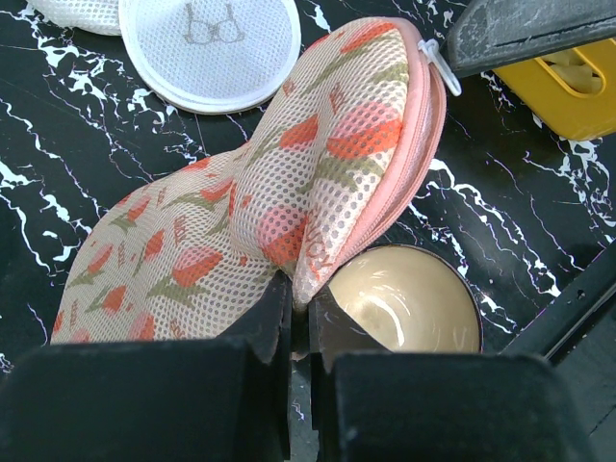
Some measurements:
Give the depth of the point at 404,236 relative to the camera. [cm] 34.6 cm
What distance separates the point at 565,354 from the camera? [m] 0.348 m
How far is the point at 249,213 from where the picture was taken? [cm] 14.6 cm
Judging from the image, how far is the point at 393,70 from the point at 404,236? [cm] 23.6 cm
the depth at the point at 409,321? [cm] 31.6 cm
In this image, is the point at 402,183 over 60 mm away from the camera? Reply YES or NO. YES
